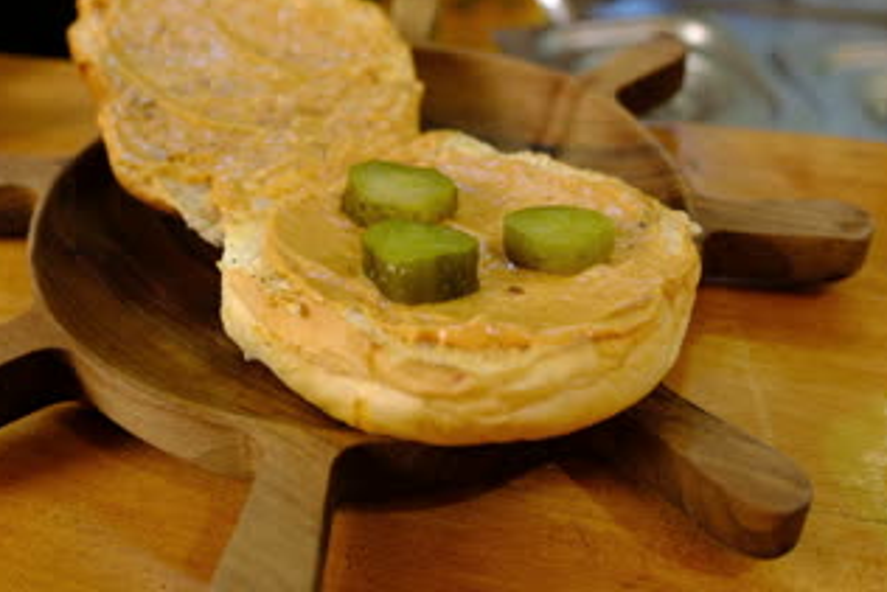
Query: Estimate the physical length of the green pickle slice at 397,194 from the picture. Use millimetres.
Result: 25
Query: Along the viewing direction, how far away is the green pickle slice at 397,194 (millimetres)?
Result: 298
